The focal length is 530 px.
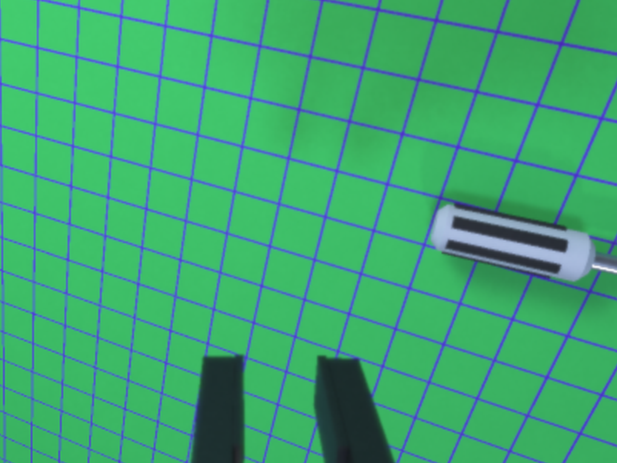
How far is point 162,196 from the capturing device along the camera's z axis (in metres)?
0.239

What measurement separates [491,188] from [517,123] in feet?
0.081

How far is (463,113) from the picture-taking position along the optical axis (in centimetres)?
20.2

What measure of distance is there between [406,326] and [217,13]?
15.1cm

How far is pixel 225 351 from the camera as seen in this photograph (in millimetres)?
262

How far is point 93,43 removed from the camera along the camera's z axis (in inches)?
8.68

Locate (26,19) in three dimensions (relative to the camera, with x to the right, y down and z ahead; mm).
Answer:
(-125, -94, 222)

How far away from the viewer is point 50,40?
0.734ft

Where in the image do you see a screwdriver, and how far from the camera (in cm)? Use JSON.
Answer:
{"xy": [550, 249], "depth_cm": 19.5}

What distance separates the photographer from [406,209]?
219 millimetres

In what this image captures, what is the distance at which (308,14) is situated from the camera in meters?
0.200

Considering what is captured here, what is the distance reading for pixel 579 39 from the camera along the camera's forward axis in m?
0.187

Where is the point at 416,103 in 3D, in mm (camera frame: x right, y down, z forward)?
(39, -47, 204)
